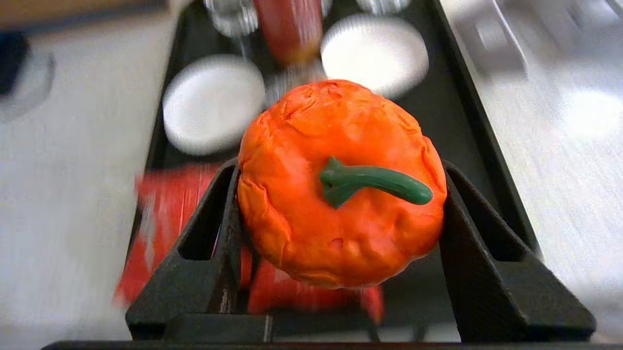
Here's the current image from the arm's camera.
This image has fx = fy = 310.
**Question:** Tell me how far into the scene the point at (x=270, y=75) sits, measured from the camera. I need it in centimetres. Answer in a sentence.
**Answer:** The camera sees the point at (x=270, y=75) at a depth of 34.3 centimetres.

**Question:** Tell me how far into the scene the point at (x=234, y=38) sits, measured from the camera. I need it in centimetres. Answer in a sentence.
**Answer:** The camera sees the point at (x=234, y=38) at a depth of 37.9 centimetres.

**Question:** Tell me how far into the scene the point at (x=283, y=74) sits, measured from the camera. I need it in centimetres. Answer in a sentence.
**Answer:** The camera sees the point at (x=283, y=74) at a depth of 34.3 centimetres.

